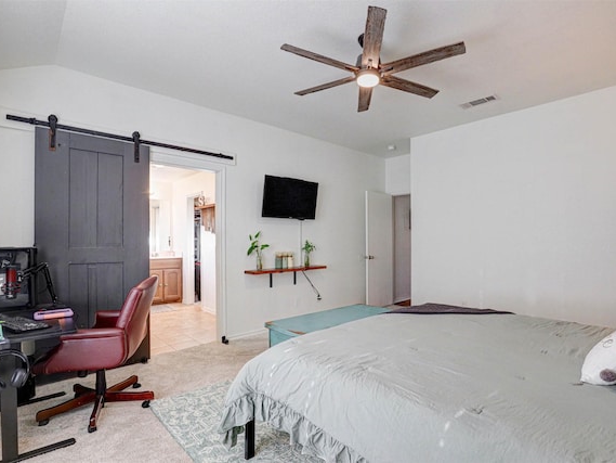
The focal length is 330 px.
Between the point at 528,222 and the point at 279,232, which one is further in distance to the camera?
the point at 279,232

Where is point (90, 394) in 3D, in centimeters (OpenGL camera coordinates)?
(-156, -117, -244)

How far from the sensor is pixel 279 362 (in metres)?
1.70

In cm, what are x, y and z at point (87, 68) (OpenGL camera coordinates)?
(-197, 145, -303)

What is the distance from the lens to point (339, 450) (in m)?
1.35

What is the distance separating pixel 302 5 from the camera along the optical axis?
2142 millimetres

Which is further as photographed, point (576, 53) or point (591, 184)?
point (591, 184)

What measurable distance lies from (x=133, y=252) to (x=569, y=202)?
181 inches

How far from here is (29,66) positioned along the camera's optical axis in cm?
288

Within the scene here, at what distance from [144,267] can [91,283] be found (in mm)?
471

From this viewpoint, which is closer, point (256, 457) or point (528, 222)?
point (256, 457)

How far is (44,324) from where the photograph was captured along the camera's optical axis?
2015mm

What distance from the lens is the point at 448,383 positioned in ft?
4.39

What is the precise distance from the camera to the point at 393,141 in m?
5.14

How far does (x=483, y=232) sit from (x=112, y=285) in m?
4.26

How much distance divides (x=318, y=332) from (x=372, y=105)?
276cm

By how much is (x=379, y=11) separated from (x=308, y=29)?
0.75m

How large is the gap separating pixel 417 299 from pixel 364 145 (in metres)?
2.54

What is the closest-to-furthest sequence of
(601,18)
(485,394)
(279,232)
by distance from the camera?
(485,394) → (601,18) → (279,232)

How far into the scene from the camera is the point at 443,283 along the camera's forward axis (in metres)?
4.58

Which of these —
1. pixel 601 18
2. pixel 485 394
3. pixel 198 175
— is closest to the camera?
pixel 485 394

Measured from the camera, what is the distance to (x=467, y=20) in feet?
7.43

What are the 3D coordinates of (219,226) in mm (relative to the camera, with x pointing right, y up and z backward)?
(-1078, 66, -4111)
